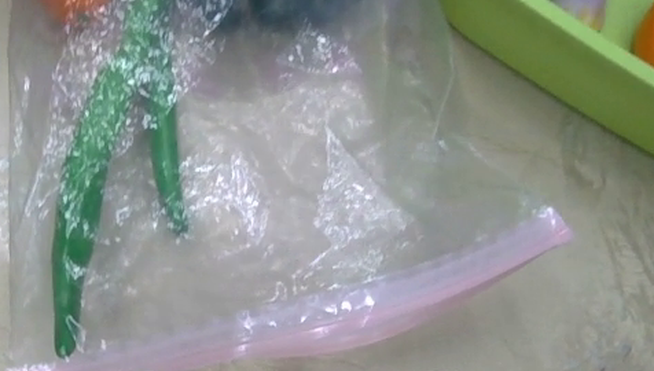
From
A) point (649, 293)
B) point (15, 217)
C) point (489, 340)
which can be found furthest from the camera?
point (649, 293)

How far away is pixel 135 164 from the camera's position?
288 millimetres

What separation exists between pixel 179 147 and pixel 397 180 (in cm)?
11.8

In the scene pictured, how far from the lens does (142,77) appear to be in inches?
11.27

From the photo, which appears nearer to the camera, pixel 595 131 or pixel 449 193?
pixel 449 193

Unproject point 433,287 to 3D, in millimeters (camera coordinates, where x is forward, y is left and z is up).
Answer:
(249, -44, -43)

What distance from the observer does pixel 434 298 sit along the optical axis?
9.82 inches

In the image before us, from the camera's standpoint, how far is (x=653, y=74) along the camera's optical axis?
10.92 inches

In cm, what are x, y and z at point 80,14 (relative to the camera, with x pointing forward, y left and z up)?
(29.4, 12.1, 8.4)

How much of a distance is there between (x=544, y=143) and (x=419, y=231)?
93mm

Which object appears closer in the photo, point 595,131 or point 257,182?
point 257,182

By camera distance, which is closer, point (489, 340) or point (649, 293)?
point (489, 340)

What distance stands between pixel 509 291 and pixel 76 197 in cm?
22.5

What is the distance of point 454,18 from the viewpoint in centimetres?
34.3

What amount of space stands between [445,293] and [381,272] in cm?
6.8

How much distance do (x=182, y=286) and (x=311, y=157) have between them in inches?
3.82

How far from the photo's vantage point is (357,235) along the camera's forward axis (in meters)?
0.32

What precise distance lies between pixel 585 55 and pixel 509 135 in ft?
0.23

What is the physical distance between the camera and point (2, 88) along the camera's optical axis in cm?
30.8

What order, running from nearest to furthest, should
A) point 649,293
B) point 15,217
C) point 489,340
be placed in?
1. point 15,217
2. point 489,340
3. point 649,293

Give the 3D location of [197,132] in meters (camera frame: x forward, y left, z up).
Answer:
(0.317, 0.069, 0.028)

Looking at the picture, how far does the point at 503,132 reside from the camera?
349 mm

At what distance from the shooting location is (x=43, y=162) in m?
0.29
